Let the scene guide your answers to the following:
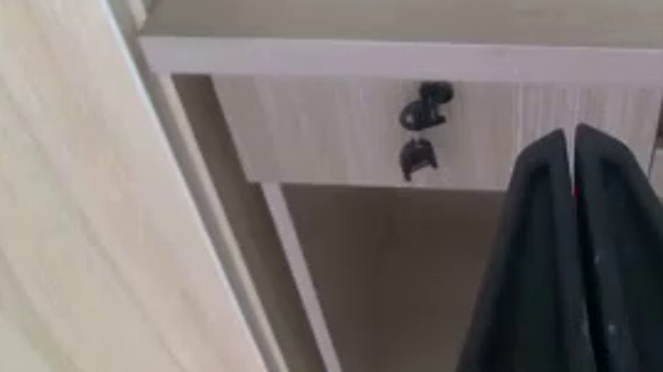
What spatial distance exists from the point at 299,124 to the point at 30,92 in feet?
0.57

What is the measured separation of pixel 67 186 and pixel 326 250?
24.3 cm

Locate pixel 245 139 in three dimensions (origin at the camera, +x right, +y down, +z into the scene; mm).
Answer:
(-57, -32, 601)

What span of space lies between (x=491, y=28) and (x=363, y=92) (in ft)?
0.32

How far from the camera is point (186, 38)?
0.53 m

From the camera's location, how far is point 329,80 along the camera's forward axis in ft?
1.78

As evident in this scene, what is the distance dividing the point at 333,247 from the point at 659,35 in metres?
0.43

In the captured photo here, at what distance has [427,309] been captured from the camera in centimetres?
103.8

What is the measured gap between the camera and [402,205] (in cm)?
113.1

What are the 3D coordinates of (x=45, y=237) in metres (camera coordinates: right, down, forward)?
(-0.221, 0.043, 0.704)

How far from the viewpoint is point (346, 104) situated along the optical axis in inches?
21.85

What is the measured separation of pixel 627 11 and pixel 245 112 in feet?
0.87

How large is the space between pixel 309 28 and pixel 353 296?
45.1 cm

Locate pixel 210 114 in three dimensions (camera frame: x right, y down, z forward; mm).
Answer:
(-82, -50, 612)

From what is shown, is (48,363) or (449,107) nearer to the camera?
(449,107)

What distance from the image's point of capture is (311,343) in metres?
0.88

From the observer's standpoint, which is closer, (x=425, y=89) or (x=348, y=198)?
(x=425, y=89)

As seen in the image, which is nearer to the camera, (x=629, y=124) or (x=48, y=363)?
(x=629, y=124)

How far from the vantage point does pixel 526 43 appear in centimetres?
48.2

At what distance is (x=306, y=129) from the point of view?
0.58m

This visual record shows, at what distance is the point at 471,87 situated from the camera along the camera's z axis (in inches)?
20.61
